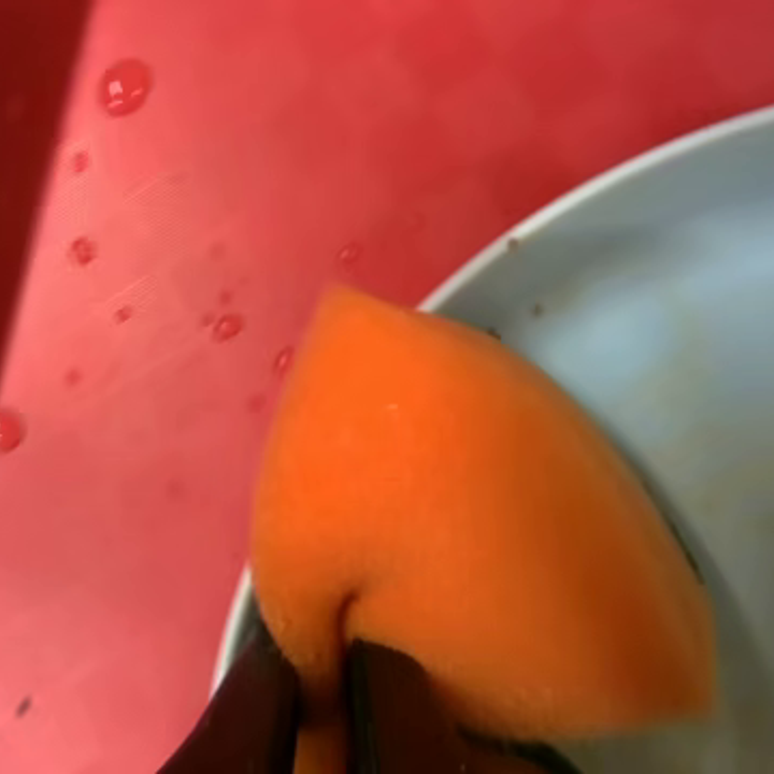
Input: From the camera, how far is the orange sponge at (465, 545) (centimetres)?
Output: Approx. 8.6 centimetres
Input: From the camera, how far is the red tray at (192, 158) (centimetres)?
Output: Approx. 11.4 centimetres
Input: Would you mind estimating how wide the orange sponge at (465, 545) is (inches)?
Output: Approx. 2.3 inches
